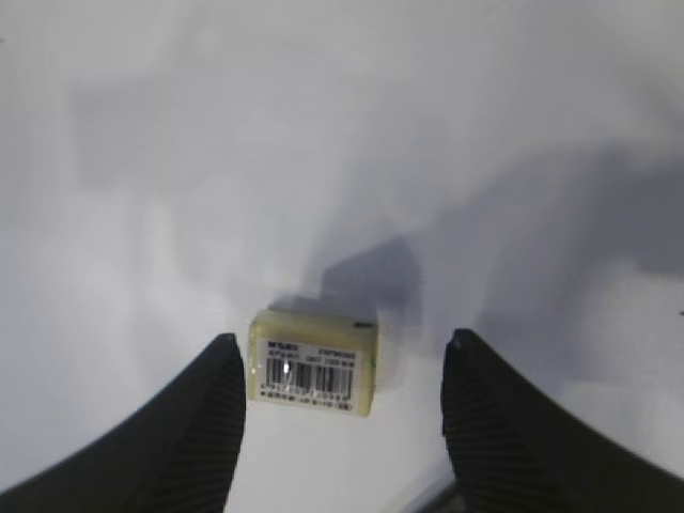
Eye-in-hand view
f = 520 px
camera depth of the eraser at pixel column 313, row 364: 0.13 metres.
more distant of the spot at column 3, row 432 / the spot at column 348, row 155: The spot at column 3, row 432.
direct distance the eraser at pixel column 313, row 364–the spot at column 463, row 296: 0.04 metres.
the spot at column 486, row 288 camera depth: 0.13 metres.
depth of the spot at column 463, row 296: 0.13 metres.
